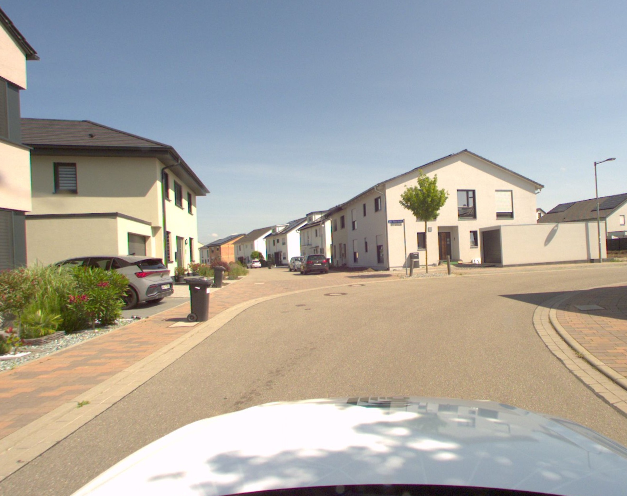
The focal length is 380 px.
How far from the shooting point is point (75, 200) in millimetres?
17764

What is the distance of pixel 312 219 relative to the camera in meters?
61.0

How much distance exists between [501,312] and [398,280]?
922cm

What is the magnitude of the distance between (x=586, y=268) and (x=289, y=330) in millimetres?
18391

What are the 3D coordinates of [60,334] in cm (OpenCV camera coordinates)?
(-456, 158, 794)

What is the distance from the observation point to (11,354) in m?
6.90

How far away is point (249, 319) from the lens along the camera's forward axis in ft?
30.1

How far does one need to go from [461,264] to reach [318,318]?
19.6 metres

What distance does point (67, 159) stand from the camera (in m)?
17.8

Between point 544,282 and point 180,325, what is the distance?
1277cm

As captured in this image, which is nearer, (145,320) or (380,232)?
(145,320)

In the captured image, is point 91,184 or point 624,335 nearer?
point 624,335

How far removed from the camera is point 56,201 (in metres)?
17.6

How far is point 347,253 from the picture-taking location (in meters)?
38.5

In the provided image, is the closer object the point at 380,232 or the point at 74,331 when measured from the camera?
the point at 74,331

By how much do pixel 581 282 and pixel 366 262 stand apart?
19948 millimetres

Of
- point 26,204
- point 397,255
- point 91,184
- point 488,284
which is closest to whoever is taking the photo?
point 26,204

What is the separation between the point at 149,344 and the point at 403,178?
2289 centimetres

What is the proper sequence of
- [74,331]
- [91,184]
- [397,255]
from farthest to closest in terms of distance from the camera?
[397,255]
[91,184]
[74,331]

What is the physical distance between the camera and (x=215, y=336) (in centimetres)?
752

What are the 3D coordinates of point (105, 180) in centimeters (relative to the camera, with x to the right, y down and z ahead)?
(-853, -282, 1790)

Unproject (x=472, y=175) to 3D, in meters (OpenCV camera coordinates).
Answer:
(12.12, -5.42, 27.57)

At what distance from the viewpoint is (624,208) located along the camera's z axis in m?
51.4
